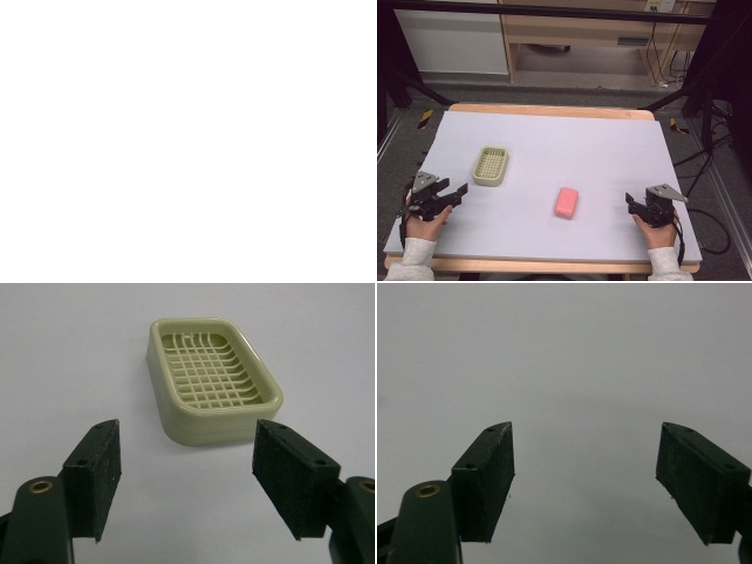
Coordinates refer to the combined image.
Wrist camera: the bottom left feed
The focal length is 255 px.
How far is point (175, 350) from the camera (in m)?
0.24
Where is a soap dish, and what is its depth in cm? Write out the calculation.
Pixel: (212, 381)
Edge pixels: (153, 385), (268, 372)
Apparent span = √((268 − 153)² + (385 − 372)²) = 116 px
Actual span ≈ 9.2 cm
Depth = focal length × actual span / apparent span = 255 × 9.2 / 116 = 20.2 cm
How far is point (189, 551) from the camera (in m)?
0.14
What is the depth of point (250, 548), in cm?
14.6
